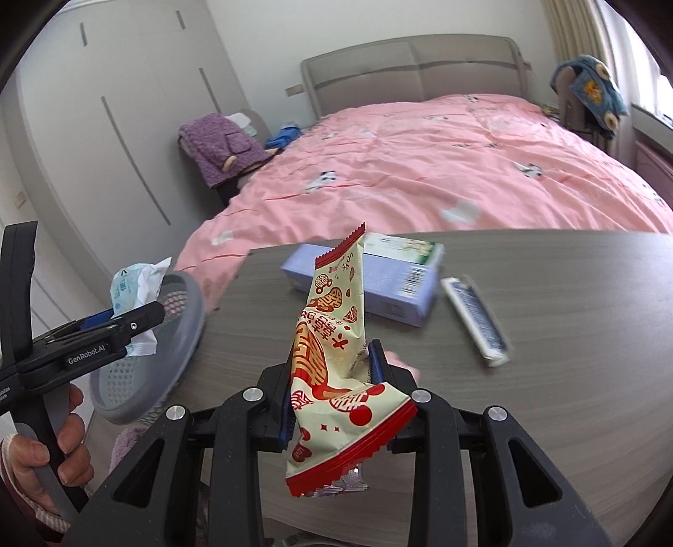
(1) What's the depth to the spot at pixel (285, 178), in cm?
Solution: 83.4 cm.
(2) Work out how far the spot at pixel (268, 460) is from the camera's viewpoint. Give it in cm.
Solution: 15.9 cm.
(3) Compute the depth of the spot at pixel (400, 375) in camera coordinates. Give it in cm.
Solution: 8.9 cm.
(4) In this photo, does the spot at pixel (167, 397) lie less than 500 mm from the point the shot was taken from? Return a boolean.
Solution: True
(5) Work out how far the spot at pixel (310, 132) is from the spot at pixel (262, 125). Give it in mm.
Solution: 579 mm.
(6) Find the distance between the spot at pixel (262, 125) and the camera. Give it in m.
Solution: 1.769 m.
